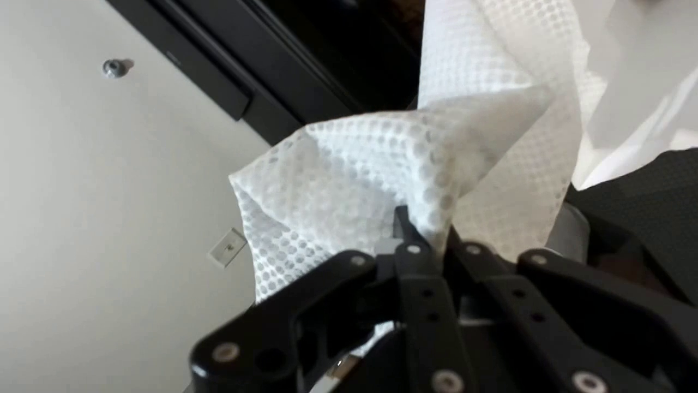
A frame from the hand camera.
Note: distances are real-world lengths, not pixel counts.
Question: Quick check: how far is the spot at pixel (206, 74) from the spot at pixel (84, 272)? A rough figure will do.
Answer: 0.61 meters.

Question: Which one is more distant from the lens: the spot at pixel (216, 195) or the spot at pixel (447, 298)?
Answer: The spot at pixel (216, 195).

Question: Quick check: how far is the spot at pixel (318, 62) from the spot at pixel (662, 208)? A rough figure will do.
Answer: 1.53 meters.

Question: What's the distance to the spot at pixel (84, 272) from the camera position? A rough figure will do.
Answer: 1.00 meters.

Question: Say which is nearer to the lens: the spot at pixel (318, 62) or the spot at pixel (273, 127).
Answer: The spot at pixel (318, 62).

